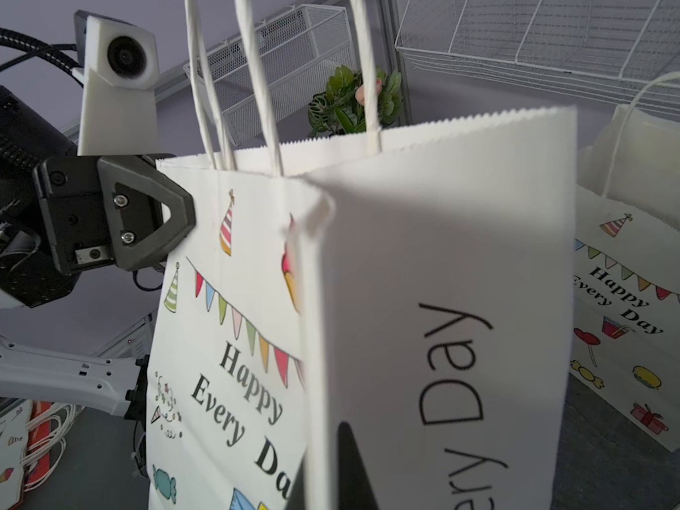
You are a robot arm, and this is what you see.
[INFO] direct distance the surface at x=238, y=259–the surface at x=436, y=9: 713 mm
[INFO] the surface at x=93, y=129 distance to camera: 187 mm
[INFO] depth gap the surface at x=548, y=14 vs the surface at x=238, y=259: 367 mm
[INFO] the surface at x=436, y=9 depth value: 645 mm
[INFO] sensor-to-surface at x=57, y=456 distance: 592 mm
